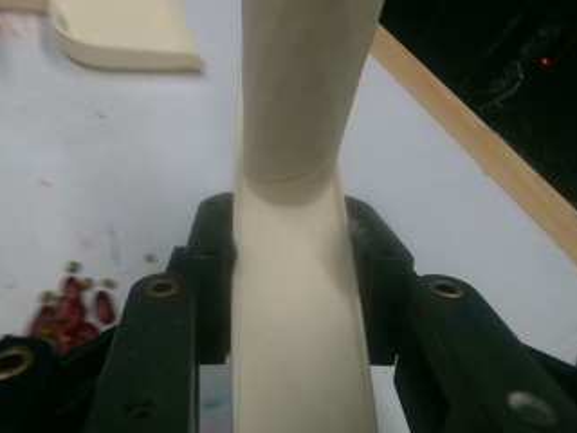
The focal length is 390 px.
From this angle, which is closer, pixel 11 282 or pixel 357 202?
pixel 357 202

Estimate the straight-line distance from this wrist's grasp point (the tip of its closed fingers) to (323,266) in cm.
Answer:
2.7

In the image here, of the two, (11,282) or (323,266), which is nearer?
(323,266)

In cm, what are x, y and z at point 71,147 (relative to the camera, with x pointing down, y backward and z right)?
(-4.0, -21.3, -12.5)

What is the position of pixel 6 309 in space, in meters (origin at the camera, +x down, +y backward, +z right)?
(0.039, -0.152, -0.117)

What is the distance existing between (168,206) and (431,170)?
0.203m

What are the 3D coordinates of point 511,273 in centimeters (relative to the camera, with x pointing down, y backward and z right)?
(3.7, -26.7, 14.3)

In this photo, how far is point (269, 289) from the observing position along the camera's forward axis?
83mm

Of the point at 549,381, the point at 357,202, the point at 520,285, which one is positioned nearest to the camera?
the point at 549,381

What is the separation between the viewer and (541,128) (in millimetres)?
1646

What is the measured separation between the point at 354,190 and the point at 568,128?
5.443ft

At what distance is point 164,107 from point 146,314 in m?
0.224

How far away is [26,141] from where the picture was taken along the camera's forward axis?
0.673ft

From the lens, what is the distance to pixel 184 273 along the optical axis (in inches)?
3.09

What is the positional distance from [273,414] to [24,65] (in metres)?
0.276

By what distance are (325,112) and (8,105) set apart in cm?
22.4

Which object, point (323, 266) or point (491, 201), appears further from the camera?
point (491, 201)

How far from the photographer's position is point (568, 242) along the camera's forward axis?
33.6 cm

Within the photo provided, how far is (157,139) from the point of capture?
0.781 feet

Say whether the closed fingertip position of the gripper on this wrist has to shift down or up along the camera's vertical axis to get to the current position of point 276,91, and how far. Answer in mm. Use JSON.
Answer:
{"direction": "up", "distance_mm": 31}

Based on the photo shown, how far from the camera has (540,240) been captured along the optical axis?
0.297 m

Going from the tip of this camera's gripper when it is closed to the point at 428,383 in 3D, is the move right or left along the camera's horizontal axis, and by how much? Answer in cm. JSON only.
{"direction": "right", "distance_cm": 2.6}

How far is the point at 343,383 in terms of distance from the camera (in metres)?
0.073

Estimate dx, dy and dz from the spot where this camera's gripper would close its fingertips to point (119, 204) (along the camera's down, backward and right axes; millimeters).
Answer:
(-13, -88, -87)

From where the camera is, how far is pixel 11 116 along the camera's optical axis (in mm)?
213

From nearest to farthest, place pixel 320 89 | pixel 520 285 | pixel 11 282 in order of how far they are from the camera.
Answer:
pixel 320 89 → pixel 11 282 → pixel 520 285

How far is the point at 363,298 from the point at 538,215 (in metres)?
0.323
